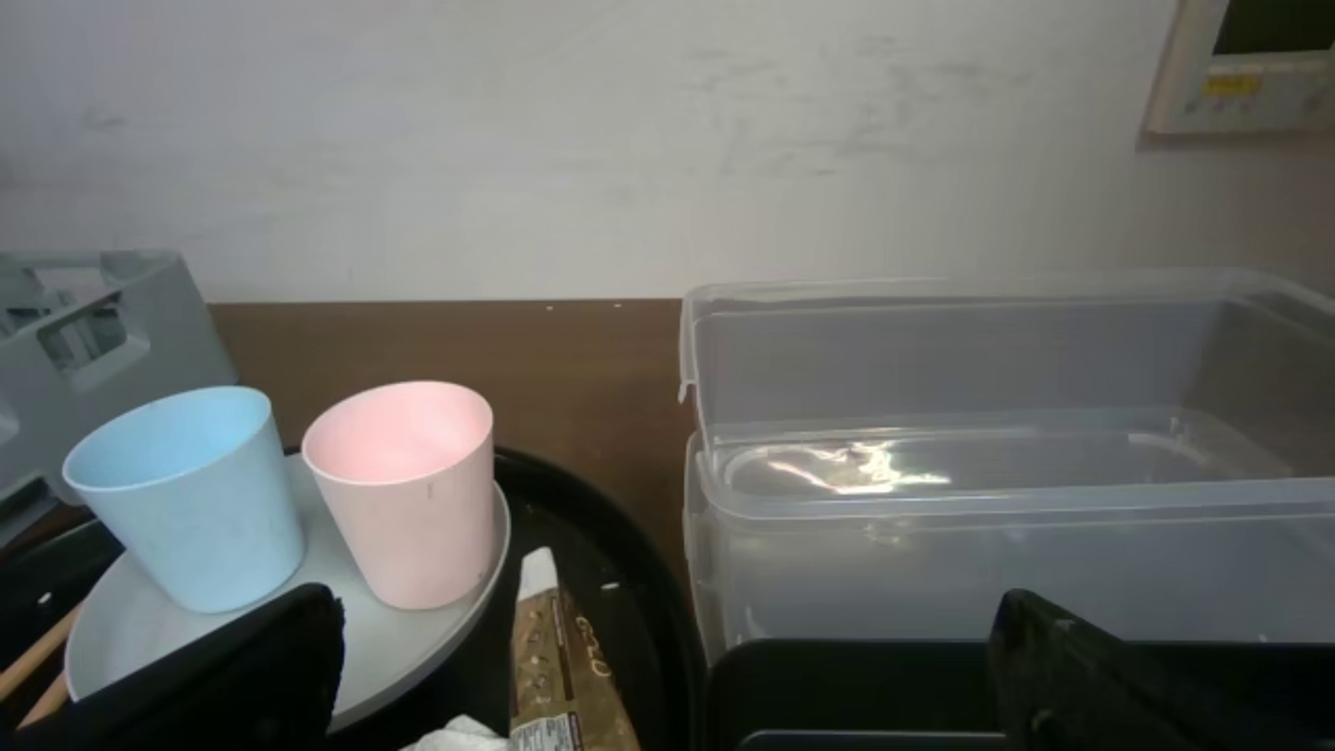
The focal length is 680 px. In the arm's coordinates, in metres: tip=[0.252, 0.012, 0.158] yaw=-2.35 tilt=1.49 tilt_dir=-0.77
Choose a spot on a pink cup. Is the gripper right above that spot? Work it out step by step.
Pink cup: pixel (397, 445)
Going straight down, the gripper lands: below the image
Error right in the image ≈ -0.131 m
Error up in the image ≈ 0.194 m
Image right, in the arm's axes = (cos(yaw), sin(yaw)) = (cos(-2.35), sin(-2.35)) = (-0.703, -0.711)
Image up, in the arm's axes = (-sin(yaw), cos(yaw)) = (0.711, -0.703)
Move = error right * image right + error up * image up = -0.131 * (-0.703, -0.711) + 0.194 * (0.711, -0.703) = (0.230, -0.043) m
New position = tip + move = (0.252, 0.012) + (0.230, -0.043) = (0.482, -0.031) m
Distance to move = sqrt(0.230^2 + (-0.043)^2) = 0.234 m
Lined up (within 0.02 m)? 0.234 >= 0.02, so no
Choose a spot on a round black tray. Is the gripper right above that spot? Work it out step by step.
Round black tray: pixel (618, 580)
Going straight down, the gripper lands: below the image
Error right in the image ≈ -0.029 m
Error up in the image ≈ 0.168 m
Image right, in the arm's axes = (cos(yaw), sin(yaw)) = (cos(-2.35), sin(-2.35)) = (-0.703, -0.711)
Image up, in the arm's axes = (-sin(yaw), cos(yaw)) = (0.711, -0.703)
Move = error right * image right + error up * image up = -0.029 * (-0.703, -0.711) + 0.168 * (0.711, -0.703) = (0.140, -0.097) m
New position = tip + move = (0.252, 0.012) + (0.140, -0.097) = (0.392, -0.085) m
Distance to move = sqrt(0.140^2 + (-0.097)^2) = 0.170 m
Lined up (within 0.02 m)? 0.170 >= 0.02, so no
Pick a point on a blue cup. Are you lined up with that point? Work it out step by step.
Blue cup: pixel (178, 476)
Going straight down, the gripper lands: below the image
Error right in the image ≈ -0.196 m
Error up in the image ≈ 0.143 m
Image right, in the arm's axes = (cos(yaw), sin(yaw)) = (cos(-2.35), sin(-2.35)) = (-0.703, -0.711)
Image up, in the arm's axes = (-sin(yaw), cos(yaw)) = (0.711, -0.703)
Move = error right * image right + error up * image up = -0.196 * (-0.703, -0.711) + 0.143 * (0.711, -0.703) = (0.239, 0.039) m
New position = tip + move = (0.252, 0.012) + (0.239, 0.039) = (0.491, 0.051) m
Distance to move = sqrt(0.239^2 + 0.039^2) = 0.242 m
Lined up (within 0.02 m)? 0.242 >= 0.02, so no
